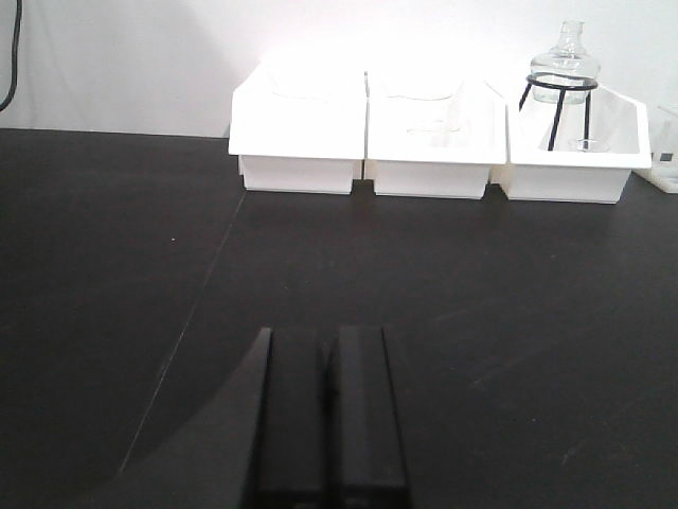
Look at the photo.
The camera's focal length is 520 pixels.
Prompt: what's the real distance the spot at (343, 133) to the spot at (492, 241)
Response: around 20.2 centimetres

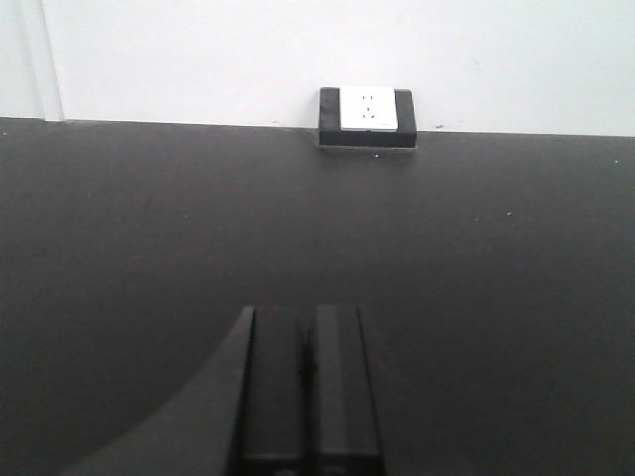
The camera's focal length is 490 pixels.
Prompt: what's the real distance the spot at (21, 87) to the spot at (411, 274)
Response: around 69.9 centimetres

